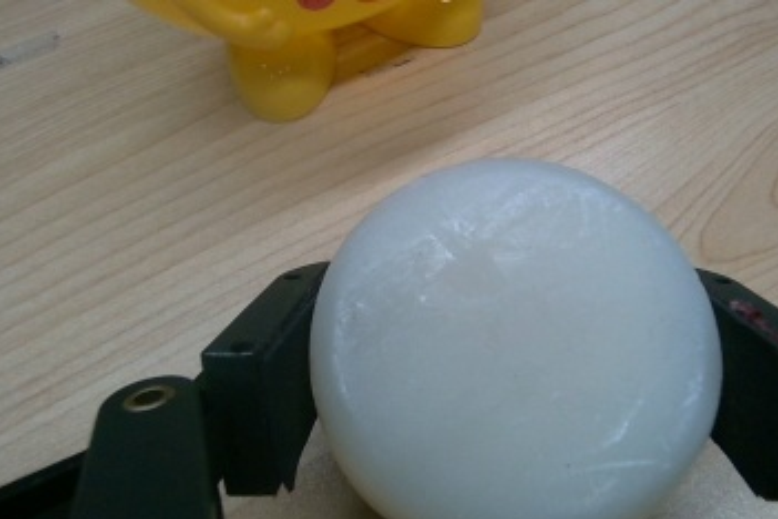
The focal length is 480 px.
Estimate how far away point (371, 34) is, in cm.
16.9
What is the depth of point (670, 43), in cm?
16.6
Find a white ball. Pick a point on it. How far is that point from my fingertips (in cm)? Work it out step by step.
Where the fingertips would meet: pixel (493, 298), depth ≈ 11.4 cm
White ball: pixel (515, 344), depth ≈ 7.0 cm
Ahead = object depth - fingertip depth = 7.0 - 11.4 = -4.4 cm
Right of the fingertips ≈ -0.1 cm
Down from the fingertips ≈ 0.4 cm
Straight-line distance = √(ahead² + right² + down²) = √((-4.4)² + (-0.1)² + 0.4²) = 4.4 cm
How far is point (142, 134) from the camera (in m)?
0.150
